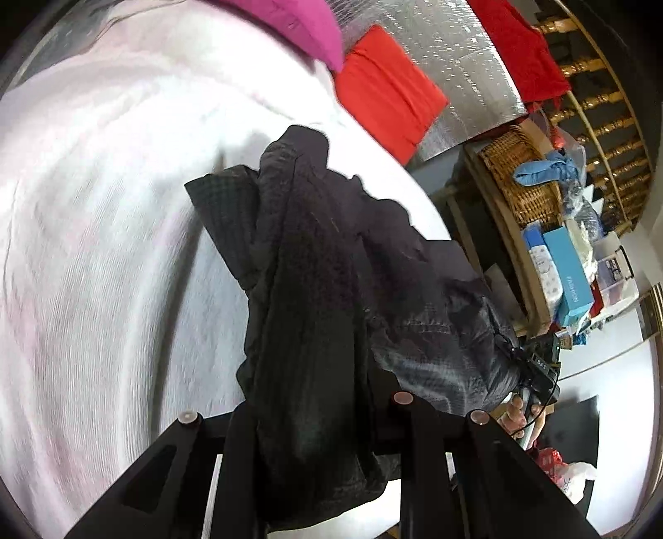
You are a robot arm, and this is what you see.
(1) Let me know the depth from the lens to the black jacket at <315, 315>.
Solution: 9.3 cm.
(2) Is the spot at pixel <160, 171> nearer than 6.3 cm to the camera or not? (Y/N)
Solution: N.
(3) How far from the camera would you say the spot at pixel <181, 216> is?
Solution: 16.4 cm.
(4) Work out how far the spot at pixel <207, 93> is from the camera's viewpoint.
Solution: 22.9 cm.
